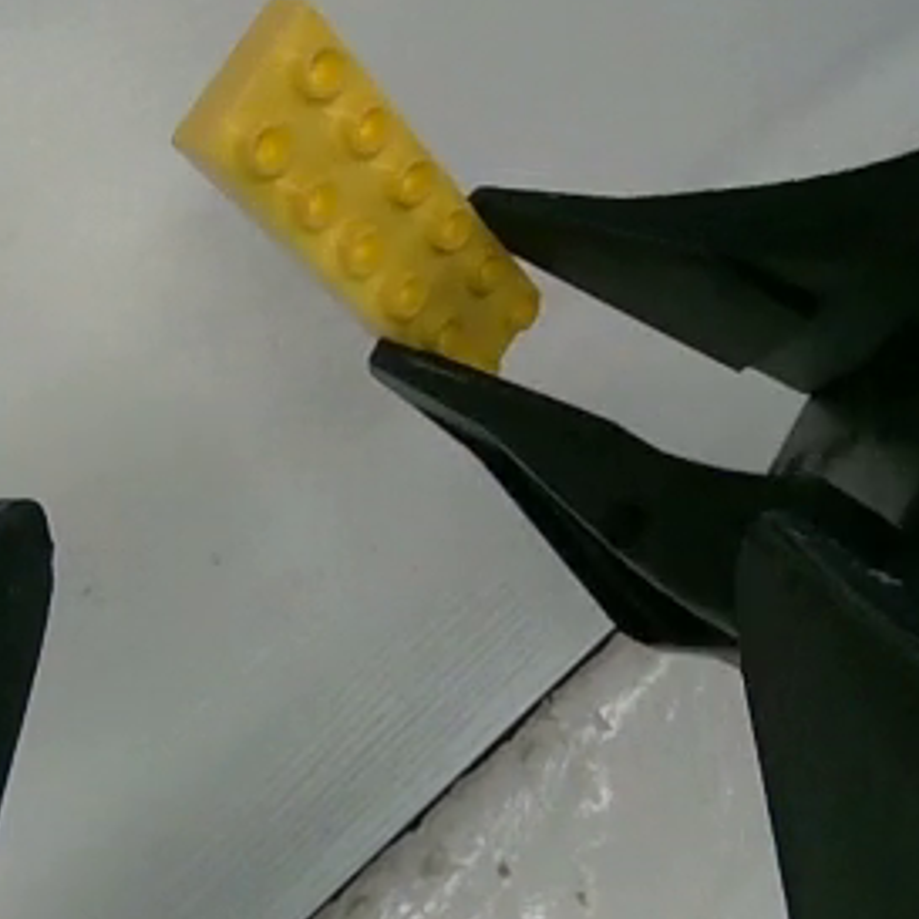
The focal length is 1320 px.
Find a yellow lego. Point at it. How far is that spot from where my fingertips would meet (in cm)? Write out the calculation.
Where the fingertips would meet: pixel (382, 534), depth ≈ 14.9 cm
Yellow lego: pixel (291, 129), depth ≈ 22.0 cm
Ahead = object depth - fingertip depth = 22.0 - 14.9 = 7.1 cm
Right of the fingertips ≈ -1.8 cm
Down from the fingertips ≈ -5.9 cm
Distance = sqrt(ahead^2 + right^2 + down^2) = sqrt(7.1^2 + (-1.8)^2 + (-5.9)^2) = 9.4 cm
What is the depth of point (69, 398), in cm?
32.5
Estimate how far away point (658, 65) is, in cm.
42.6
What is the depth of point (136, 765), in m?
0.342
